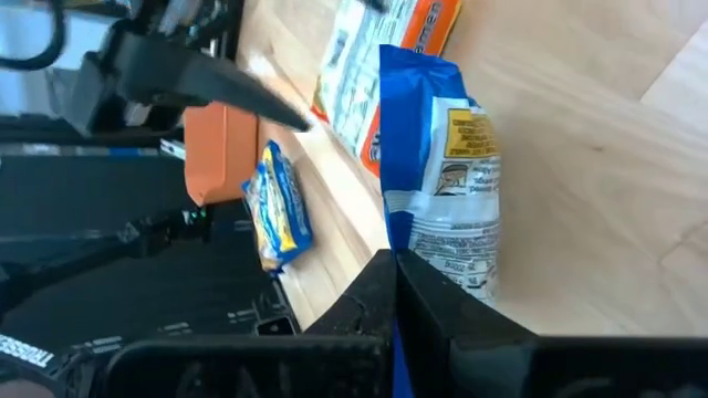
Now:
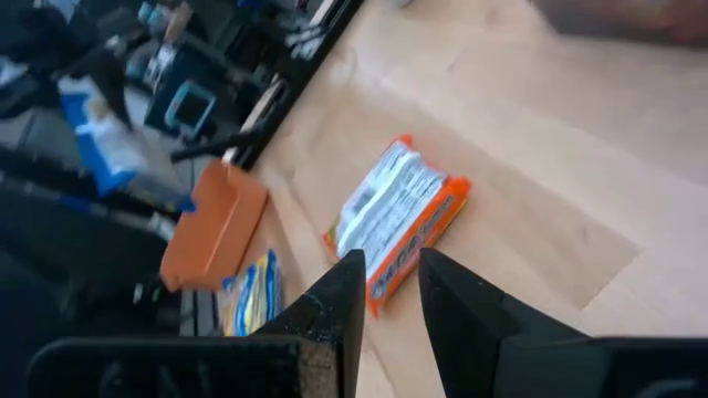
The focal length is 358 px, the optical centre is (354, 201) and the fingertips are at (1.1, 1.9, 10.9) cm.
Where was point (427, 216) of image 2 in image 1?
[412, 39]
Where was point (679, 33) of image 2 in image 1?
out of view
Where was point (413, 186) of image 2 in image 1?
[386, 7]
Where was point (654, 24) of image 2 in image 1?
out of view
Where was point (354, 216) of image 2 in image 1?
[333, 70]
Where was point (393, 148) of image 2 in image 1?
out of view
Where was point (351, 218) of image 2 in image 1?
[331, 75]
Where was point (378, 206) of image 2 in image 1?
[356, 48]
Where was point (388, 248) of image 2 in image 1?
[374, 100]
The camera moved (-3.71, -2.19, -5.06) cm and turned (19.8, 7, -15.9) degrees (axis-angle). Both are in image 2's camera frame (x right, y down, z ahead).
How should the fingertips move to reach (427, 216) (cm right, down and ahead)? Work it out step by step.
Match in image 1: (412, 39)
Lens distortion: small
With the camera's turn undone = (412, 39) rotated by (-19.8, -7, 15.9) degrees = (387, 186)
Shift in x = 387 - 427 = -40 px
Pixels from centre = 387 - 354 = 33 px
Depth = (focal length · move right - pixels from centre · move ahead) / shift = (358 · (-3.71) - 33 · (-5.06)) / (-40) = (-1328.18 - (-166.98)) / (-40) = -1161.2 / (-40) = 29.0 cm
Right of the camera = (x - centre x) · depth / focal length = (427 - 354) · 29.0 / 358 = 5.9 cm
Down from the camera = (y - centre y) · depth / focal length = (216 - 201) · 29.0 / 358 = 1.2 cm
From the fingertips = (right, down, depth) - fingertips = (5.9, 1.2, 29.0) - (1.1, 1.9, 10.9) = (4.8, -0.7, 18.1) cm
Would closing now pinch that exact spot? no
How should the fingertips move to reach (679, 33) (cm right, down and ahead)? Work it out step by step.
Match in image 1: out of view, so can't triangulate
Estimated depth ≈ 21.3 cm
Right of the camera ≈ 19.6 cm
Down from the camera ≈ -10.1 cm
From the fingertips = (right, down, depth) - fingertips = (19.6, -10.1, 21.3) - (1.1, 1.9, 10.9) = (18.5, -12.0, 10.4) cm
Would closing now pinch that exact spot? no
